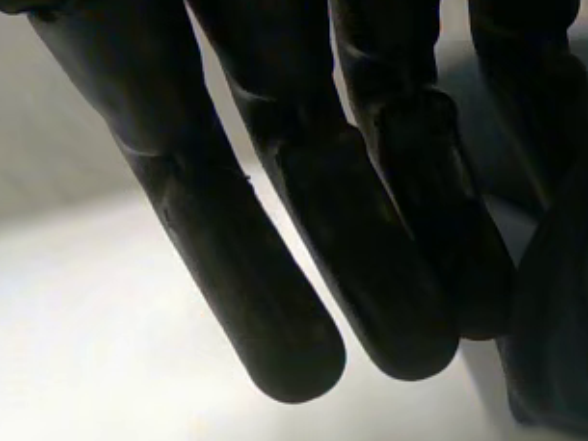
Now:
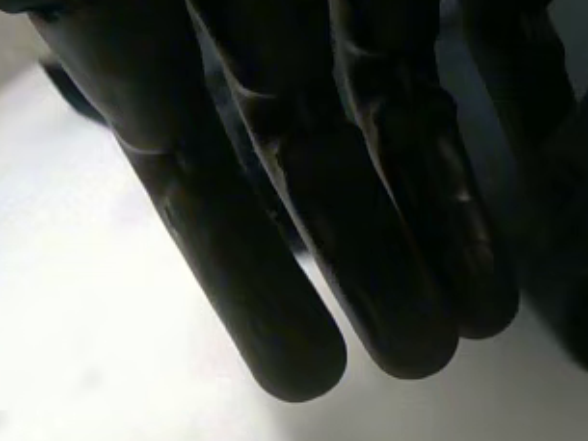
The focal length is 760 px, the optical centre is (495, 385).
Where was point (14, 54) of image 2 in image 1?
[52, 197]
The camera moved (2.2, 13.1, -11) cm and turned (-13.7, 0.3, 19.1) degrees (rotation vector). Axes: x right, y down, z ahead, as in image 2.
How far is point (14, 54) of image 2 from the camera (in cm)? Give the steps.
Match in image 1: (52, 197)
Lens distortion: too large to triangulate
Depth ≈ 65.1 cm
